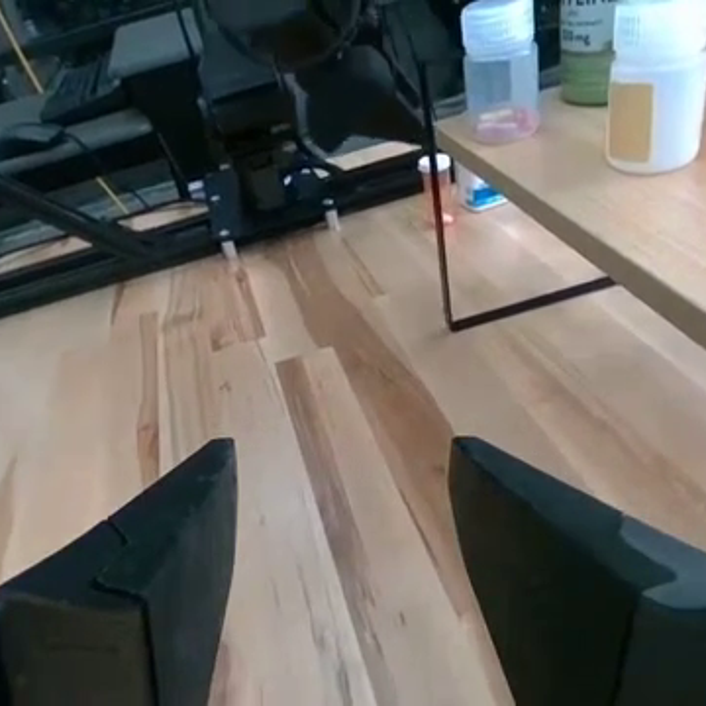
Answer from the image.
Prompt: Hooking the green bottle at (583,67) and towing it leftward across the picture would take it which way, away from the centre or toward the centre?
Response: toward the centre

Prompt: Which direction, right or left, would a camera pan that heads away from the green bottle at (583,67)?
Response: left

Prompt: Seen through the front of a slide of this image, which side holds the white bottle at (657,95), left or right?
Response: right

